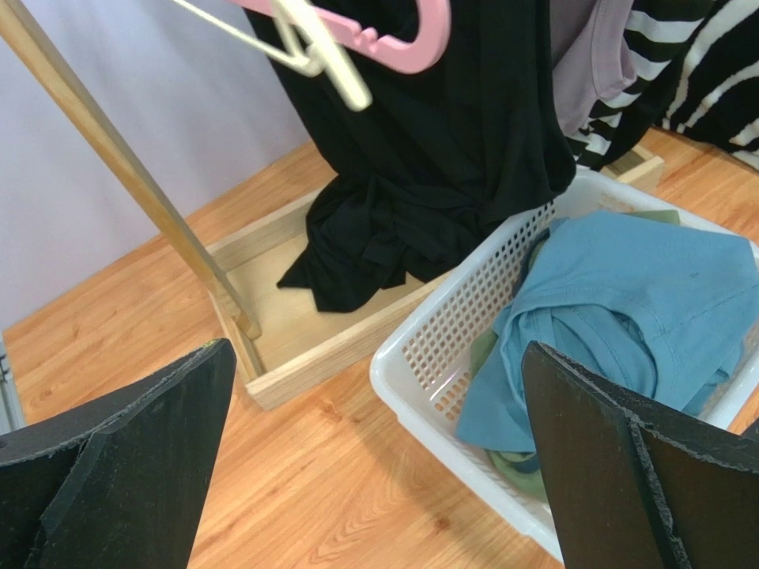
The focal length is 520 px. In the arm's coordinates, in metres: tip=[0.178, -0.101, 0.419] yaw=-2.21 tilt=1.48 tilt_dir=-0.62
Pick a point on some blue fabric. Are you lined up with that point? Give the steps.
Blue fabric: pixel (638, 297)
Going straight down, the gripper lands at: (463, 551)
Gap right in the image ≈ 0.171 m
Gap up in the image ≈ 0.176 m
Image right, in the arm's axes = (cos(yaw), sin(yaw)) = (cos(-2.21), sin(-2.21)) = (-0.597, -0.803)
Image up, in the arm's axes = (-sin(yaw), cos(yaw)) = (0.803, -0.597)
Move = gap right × image right + gap up × image up = 0.171 × (-0.597, -0.803) + 0.176 × (0.803, -0.597) = (0.039, -0.242) m
Goal = tip + move = (0.178, -0.101) + (0.039, -0.242) = (0.217, -0.343) m
Distance to move = √(0.039² + (-0.242)²) = 0.245 m
Lined up (within 0.02 m)? 0.245 ≥ 0.02, so no
